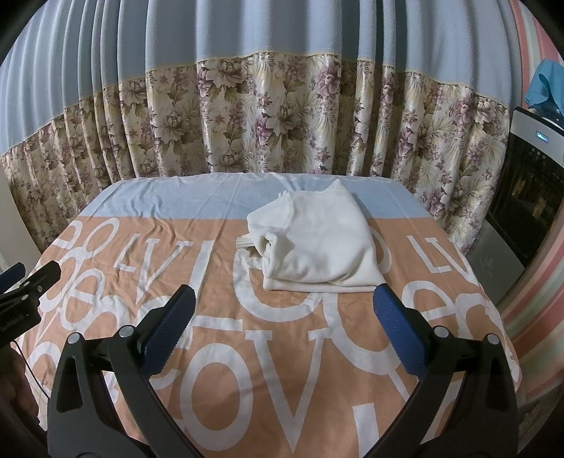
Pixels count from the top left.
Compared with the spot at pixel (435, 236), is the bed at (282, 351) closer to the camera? yes
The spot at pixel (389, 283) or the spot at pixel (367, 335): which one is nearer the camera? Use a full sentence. Between the spot at pixel (389, 283) and the spot at pixel (367, 335), the one more in the foreground is the spot at pixel (367, 335).
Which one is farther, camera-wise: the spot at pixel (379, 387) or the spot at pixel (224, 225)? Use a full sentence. Measured from the camera, the farther of the spot at pixel (379, 387) and the spot at pixel (224, 225) is the spot at pixel (224, 225).
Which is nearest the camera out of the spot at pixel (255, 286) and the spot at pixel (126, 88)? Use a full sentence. Comparing the spot at pixel (255, 286) and the spot at pixel (126, 88), the smaller distance from the camera belongs to the spot at pixel (255, 286).
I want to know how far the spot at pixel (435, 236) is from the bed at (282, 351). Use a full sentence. The bed at (282, 351) lies at a distance from the spot at pixel (435, 236) of about 42 centimetres.
